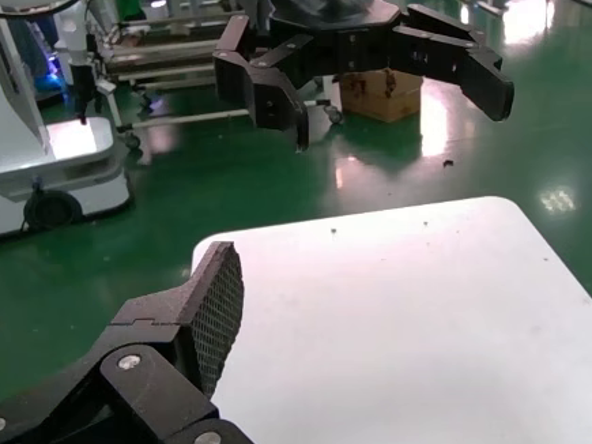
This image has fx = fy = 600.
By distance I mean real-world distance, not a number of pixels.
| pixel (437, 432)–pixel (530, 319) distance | 22.7 cm |
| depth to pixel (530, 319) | 76.5 cm |
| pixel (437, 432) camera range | 63.8 cm |
